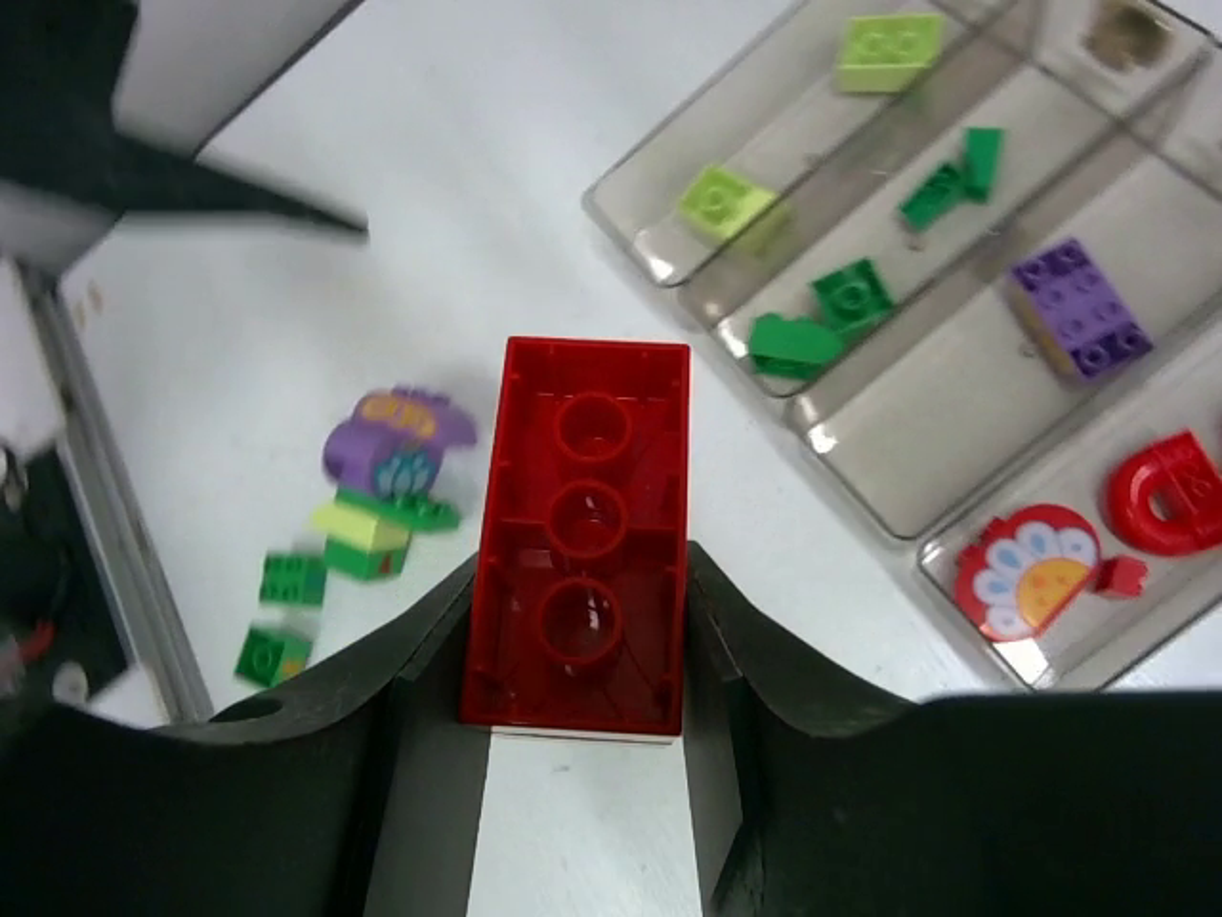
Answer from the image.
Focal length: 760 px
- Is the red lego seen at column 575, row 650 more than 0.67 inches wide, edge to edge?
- yes
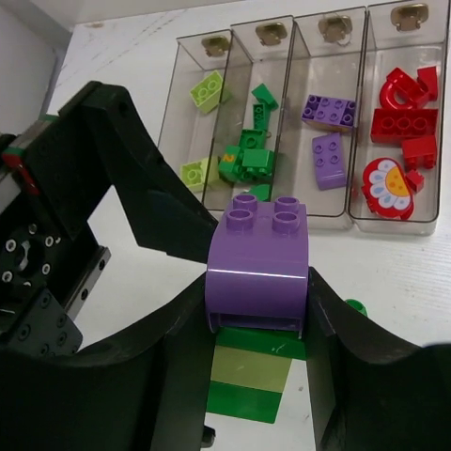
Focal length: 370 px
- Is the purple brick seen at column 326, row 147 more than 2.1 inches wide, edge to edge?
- no
